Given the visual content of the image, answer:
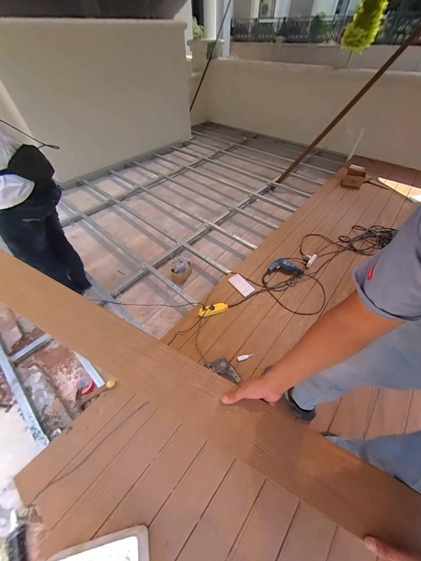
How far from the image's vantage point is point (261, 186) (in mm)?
2505

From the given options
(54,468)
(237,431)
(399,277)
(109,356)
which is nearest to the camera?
(399,277)

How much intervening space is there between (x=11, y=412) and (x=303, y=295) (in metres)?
1.917

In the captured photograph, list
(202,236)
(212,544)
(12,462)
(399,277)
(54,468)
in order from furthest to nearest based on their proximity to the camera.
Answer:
(202,236), (12,462), (54,468), (212,544), (399,277)

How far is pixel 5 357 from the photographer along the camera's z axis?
1.228 m

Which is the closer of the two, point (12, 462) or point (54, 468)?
point (54, 468)

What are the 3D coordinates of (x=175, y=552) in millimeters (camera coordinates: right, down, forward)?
(-135, 1042, 772)

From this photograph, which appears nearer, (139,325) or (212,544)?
(212,544)

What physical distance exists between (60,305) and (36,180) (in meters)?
0.758

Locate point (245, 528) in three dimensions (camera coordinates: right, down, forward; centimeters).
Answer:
(14.2, 101.7, 82.5)

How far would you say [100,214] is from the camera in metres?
2.251

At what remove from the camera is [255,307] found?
1398mm

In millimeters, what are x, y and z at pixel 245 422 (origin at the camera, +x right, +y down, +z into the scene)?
(86, 354, 501)

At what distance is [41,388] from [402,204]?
3.242 metres

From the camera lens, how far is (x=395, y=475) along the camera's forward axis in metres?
0.481

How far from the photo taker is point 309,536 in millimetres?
802

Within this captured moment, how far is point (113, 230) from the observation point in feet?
7.120

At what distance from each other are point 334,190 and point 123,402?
2.788 meters

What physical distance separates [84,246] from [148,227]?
615mm

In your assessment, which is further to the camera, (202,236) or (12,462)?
(202,236)

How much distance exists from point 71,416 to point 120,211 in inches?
75.06

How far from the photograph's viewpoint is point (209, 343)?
49.62 inches

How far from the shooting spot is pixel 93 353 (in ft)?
1.837
